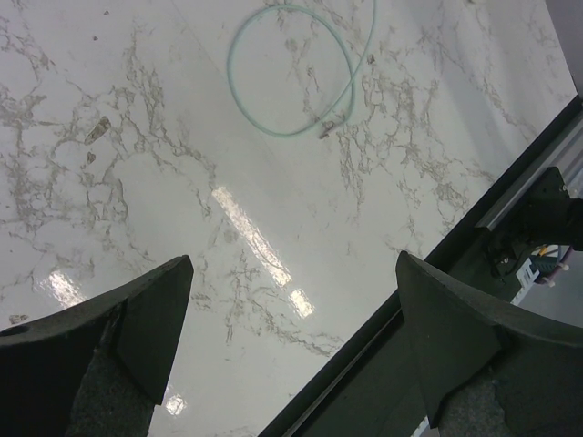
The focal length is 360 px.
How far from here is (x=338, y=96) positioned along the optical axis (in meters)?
0.370

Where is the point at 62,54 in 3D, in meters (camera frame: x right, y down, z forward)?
(-0.175, -0.124, 0.262)

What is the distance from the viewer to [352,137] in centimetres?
37.8

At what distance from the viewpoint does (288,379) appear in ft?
1.140

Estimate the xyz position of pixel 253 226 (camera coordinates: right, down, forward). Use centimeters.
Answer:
(-4.0, 0.6, 33.0)

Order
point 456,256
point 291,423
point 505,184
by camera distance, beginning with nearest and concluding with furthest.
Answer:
point 291,423
point 456,256
point 505,184

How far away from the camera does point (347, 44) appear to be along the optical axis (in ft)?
1.228

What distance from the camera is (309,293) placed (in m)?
0.357

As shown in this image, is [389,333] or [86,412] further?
[389,333]

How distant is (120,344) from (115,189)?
8.66 inches

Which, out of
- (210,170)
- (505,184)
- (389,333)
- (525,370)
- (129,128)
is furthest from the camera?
(505,184)

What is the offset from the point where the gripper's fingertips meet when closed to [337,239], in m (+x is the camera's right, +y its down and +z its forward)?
(0.044, 0.002, 0.222)

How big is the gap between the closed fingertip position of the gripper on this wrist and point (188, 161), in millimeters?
192

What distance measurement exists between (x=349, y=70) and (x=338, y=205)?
0.144 meters

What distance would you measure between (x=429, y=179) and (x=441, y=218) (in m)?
0.050

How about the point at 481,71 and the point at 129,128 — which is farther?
the point at 481,71

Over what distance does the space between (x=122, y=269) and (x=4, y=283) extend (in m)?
0.076

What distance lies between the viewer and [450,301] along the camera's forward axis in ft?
0.316

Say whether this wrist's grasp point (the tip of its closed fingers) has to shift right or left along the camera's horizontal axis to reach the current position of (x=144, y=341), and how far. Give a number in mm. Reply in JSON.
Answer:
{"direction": "left", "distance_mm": 43}

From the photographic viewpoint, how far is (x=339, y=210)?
0.371m

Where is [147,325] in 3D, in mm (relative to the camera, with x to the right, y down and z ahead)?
(-45, 32, 106)

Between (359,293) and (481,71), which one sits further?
(481,71)

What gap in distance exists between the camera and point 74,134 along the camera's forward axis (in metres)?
0.266

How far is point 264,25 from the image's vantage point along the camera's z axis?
333 mm

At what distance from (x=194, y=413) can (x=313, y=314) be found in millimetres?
139

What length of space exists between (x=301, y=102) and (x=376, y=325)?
0.254m

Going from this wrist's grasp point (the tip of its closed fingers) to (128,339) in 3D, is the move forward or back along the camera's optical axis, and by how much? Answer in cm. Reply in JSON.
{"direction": "back", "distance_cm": 5.5}
